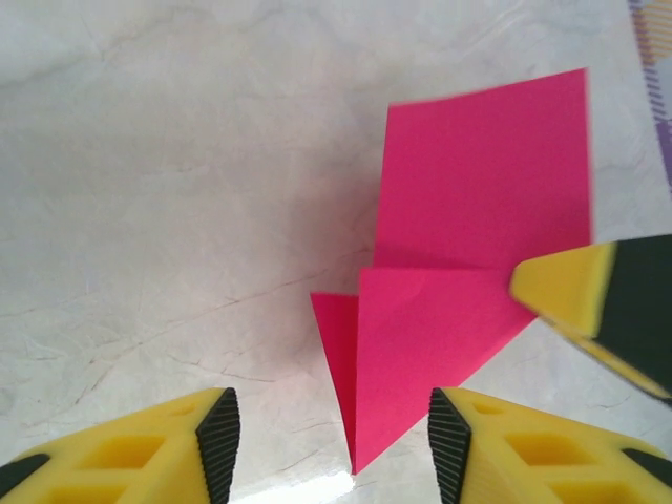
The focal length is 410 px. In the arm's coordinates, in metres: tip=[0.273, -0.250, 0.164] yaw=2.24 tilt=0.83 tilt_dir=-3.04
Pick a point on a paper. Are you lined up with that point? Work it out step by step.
Paper: pixel (486, 183)
Spot straight below the gripper: (192, 373)
Gap right in the picture: about 0.105 m
Gap up in the picture: about 0.086 m
Picture right, in the arm's axes = (cos(yaw), sin(yaw)) = (cos(2.24), sin(2.24)) = (-0.620, 0.784)
Picture up, in the arm's axes = (-sin(yaw), cos(yaw)) = (-0.784, -0.620)
Move = gap right * picture right + gap up * picture up = 0.105 * (-0.620, 0.784) + 0.086 * (-0.784, -0.620) = (-0.133, 0.029) m
New position = tip + move = (0.273, -0.250) + (-0.133, 0.029) = (0.140, -0.221) m
Length of the move = sqrt((-0.133)^2 + 0.029^2) = 0.136 m
Lined up (within 0.02 m)? 0.136 >= 0.02, so no
